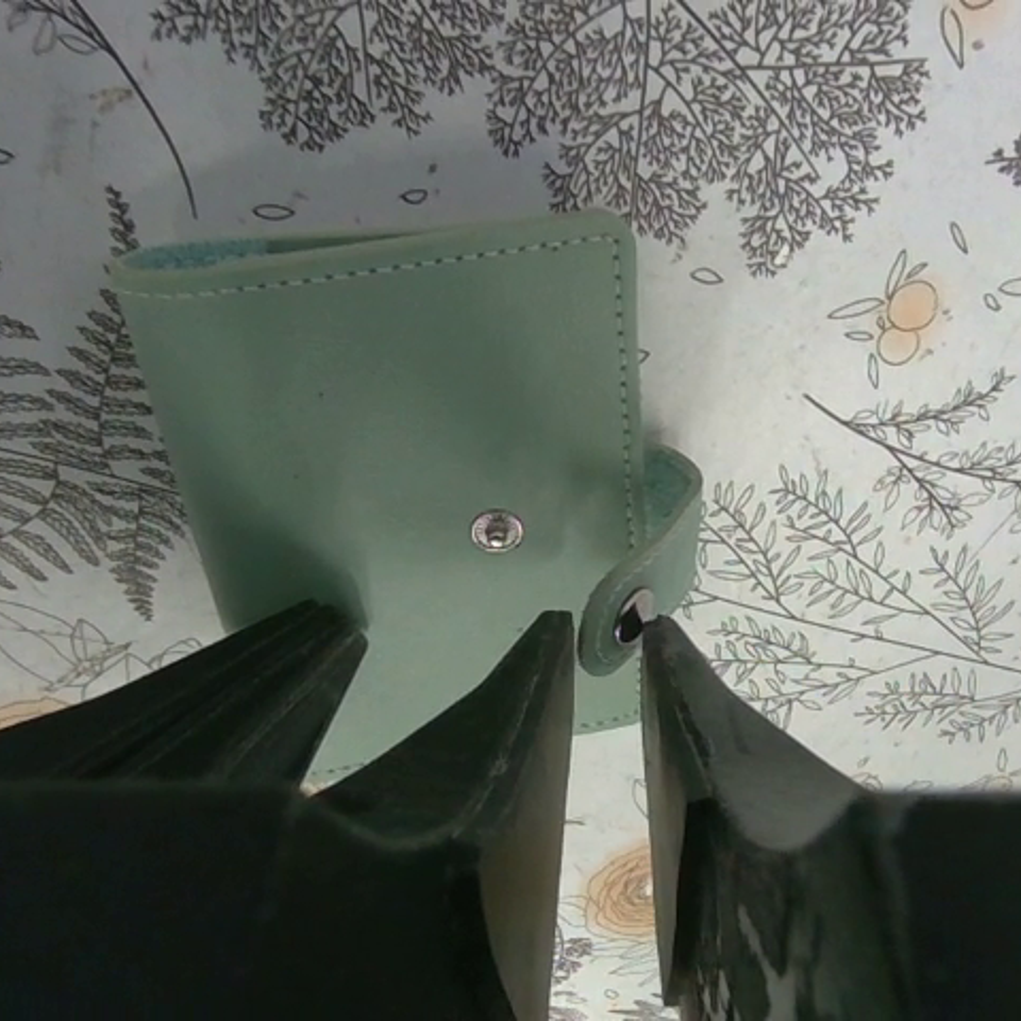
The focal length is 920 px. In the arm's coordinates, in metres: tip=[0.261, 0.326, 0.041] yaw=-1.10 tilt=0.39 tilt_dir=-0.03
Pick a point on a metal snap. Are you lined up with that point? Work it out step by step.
Metal snap: at (498, 530)
Spot straight below the gripper: (588, 575)
Offset right in the image ≈ -0.015 m
Offset up in the image ≈ 0.010 m
Image right, in the arm's axes = (cos(yaw), sin(yaw)) = (cos(-1.10), sin(-1.10)) = (0.454, -0.891)
Image up, in the arm's axes = (-sin(yaw), cos(yaw)) = (0.891, 0.454)
Move = offset right * image right + offset up * image up = -0.015 * (0.454, -0.891) + 0.010 * (0.891, 0.454) = (0.002, 0.018) m
New position = tip + move = (0.261, 0.326) + (0.002, 0.018) = (0.263, 0.344) m
Length of the move = sqrt(0.002^2 + 0.018^2) = 0.018 m
Lined up (within 0.02 m)? 0.018 < 0.02, so yes
